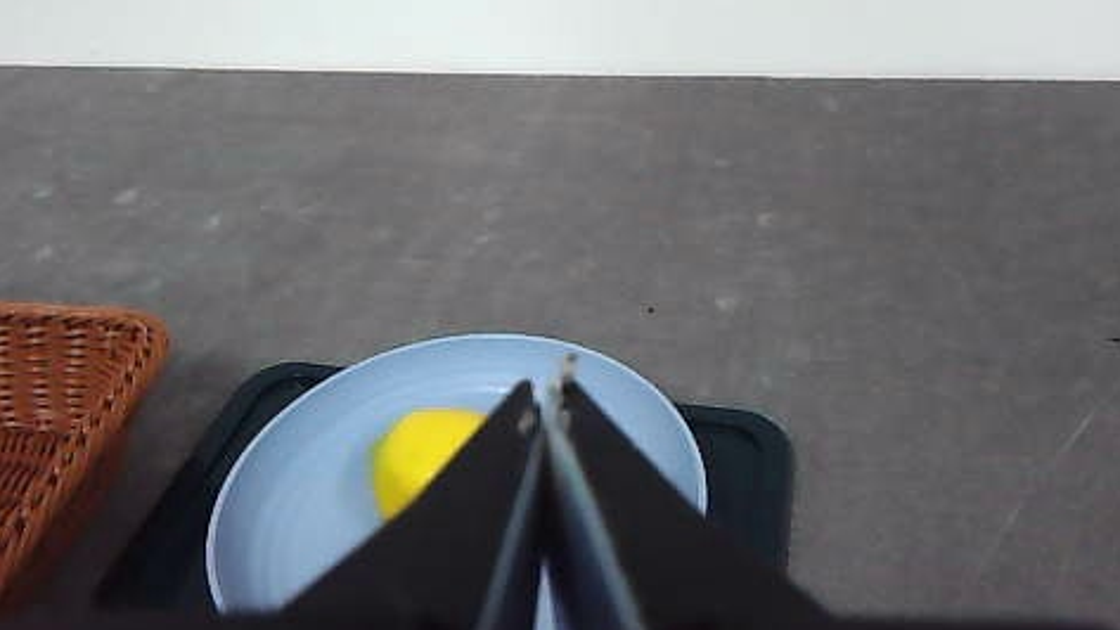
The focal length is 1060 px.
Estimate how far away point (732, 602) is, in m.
0.081
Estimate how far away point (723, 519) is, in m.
0.445
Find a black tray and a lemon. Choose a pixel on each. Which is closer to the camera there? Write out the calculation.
Black tray: pixel (749, 455), depth ~ 47.3 cm
Lemon: pixel (422, 441), depth ~ 41.8 cm
Compare the depths: 41.8 < 47.3
Answer: lemon
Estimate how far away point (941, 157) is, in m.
0.685
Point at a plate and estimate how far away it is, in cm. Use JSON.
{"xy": [297, 508], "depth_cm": 45.7}
